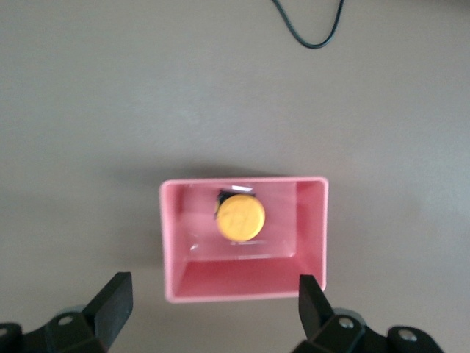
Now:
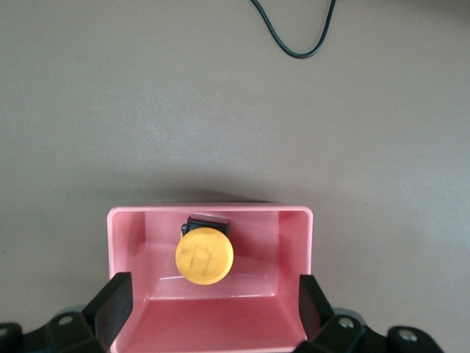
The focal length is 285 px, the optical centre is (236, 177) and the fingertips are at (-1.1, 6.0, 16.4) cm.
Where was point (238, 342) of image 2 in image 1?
[266, 288]
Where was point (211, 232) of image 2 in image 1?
[246, 198]
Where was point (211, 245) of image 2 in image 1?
[246, 208]
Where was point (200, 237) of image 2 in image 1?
[238, 202]
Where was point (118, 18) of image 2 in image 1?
[153, 17]
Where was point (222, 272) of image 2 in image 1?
[255, 230]
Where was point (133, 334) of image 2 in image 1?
[180, 286]
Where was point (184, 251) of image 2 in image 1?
[225, 213]
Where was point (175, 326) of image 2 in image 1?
[213, 279]
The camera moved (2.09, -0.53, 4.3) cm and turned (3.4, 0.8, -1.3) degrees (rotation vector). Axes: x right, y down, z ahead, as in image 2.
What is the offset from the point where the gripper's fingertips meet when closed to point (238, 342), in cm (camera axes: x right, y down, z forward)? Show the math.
Match in image 1: (266, 288)
Lens distortion: small
Corrected for the turn = (266, 288) rotated by (-3.4, -0.8, 1.3) degrees = (260, 308)
Parallax in y = 308 - 342 = -34 px
Pixels from centre = 308 - 177 = 131 px
Depth = (focal length * move down - pixels from centre * move ahead) / parallax = (285 * (-0.53) - 131 * 4.3) / (-34) = (-151.05 - 563.3) / (-34) = -714.35 / (-34) = 21.0 cm
Right of the camera = (x - centre x) * depth / focal length = (238 - 236) * 21.0 / 285 = 0.1 cm
Down from the camera = (y - centre y) * depth / focal length = (342 - 177) * 21.0 / 285 = 12.2 cm
From the fingertips = (right, down, depth) - fingertips = (0.1, 12.2, 21.0) - (-1.1, 6.0, 16.4) = (1.2, 6.2, 4.6) cm
Would the fingertips close on that exact spot? no
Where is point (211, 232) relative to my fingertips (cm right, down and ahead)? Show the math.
Match in image 1: (246, 198)
Lens distortion: small
Corrected for the turn = (246, 198) rotated by (-3.4, -0.8, 1.3) degrees = (241, 215)
Parallax in x = 241 - 211 = 30 px
Pixels from centre = 241 - 236 = 5 px
Depth = (focal length * move right - pixels from centre * move ahead) / parallax = (285 * 2.09 - 5 * 4.3) / 30 = (595.65 - 21.5) / 30 = 574.15 / 30 = 19.1 cm
Right of the camera = (x - centre x) * depth / focal length = (211 - 236) * 19.1 / 285 = -1.7 cm
Down from the camera = (y - centre y) * depth / focal length = (232 - 177) * 19.1 / 285 = 3.7 cm
From the fingertips = (right, down, depth) - fingertips = (-1.7, 3.7, 19.1) - (-1.1, 6.0, 16.4) = (-0.6, -2.3, 2.7) cm
Would the fingertips close on that exact spot? no
